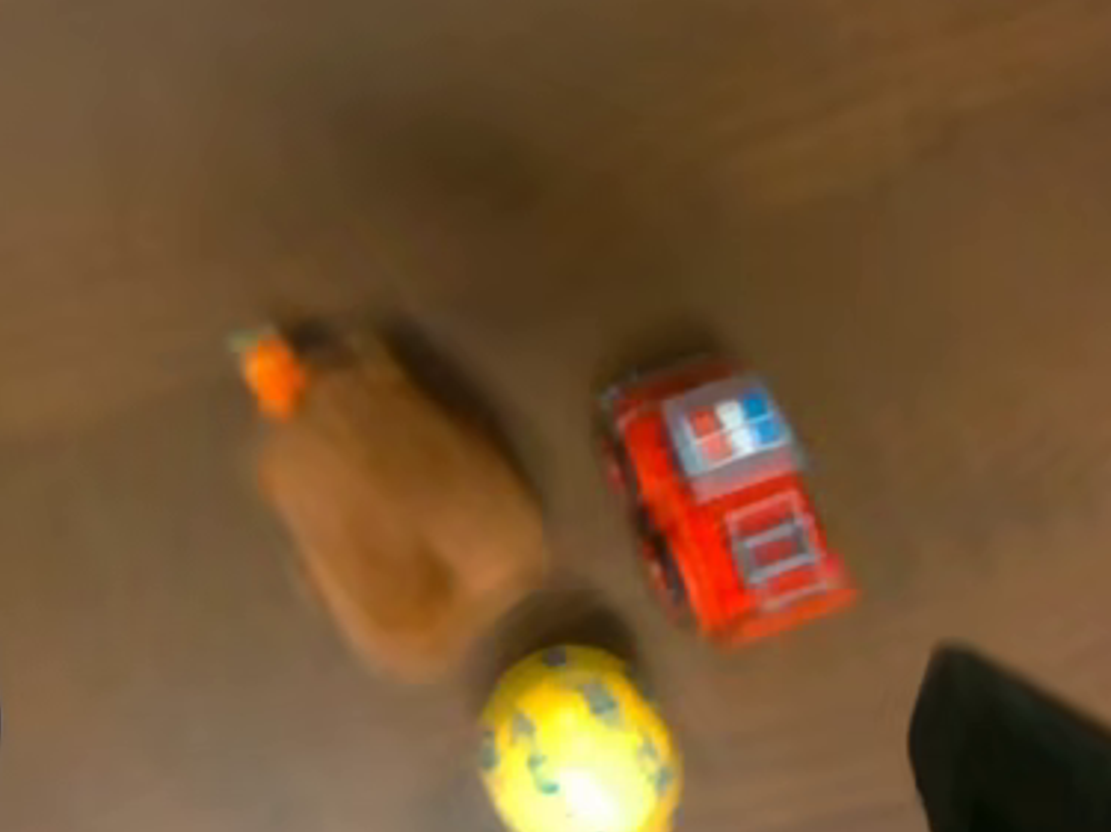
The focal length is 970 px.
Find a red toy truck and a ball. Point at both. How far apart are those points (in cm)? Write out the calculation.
Red toy truck: pixel (700, 442), depth ≈ 33.2 cm
Ball: pixel (576, 738), depth ≈ 30.8 cm
Difference in the image plane ≈ 10.4 cm
Depth difference = 33.2 - 30.8 = 2.4 cm
Straight-line distance = √(difference in the image plane² + depth difference²) = √(10.4² + 2.4²) = 10.7 cm
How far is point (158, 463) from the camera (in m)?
0.399
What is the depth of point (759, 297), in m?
0.417
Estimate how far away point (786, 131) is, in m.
0.440
